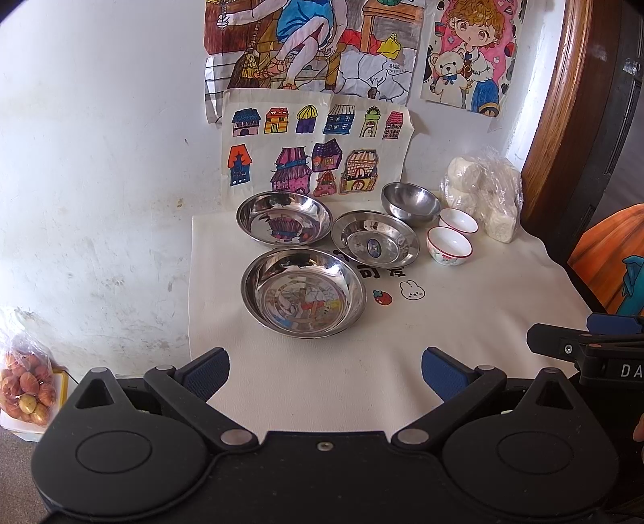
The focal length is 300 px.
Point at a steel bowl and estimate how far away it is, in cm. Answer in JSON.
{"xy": [298, 292], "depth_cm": 40.7}
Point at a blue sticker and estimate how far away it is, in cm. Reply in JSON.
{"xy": [374, 250], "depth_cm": 50.8}
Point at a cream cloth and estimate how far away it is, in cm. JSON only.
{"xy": [358, 379], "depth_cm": 33.3}
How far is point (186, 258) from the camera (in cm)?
58.7
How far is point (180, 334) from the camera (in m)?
0.746
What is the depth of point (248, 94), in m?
0.407
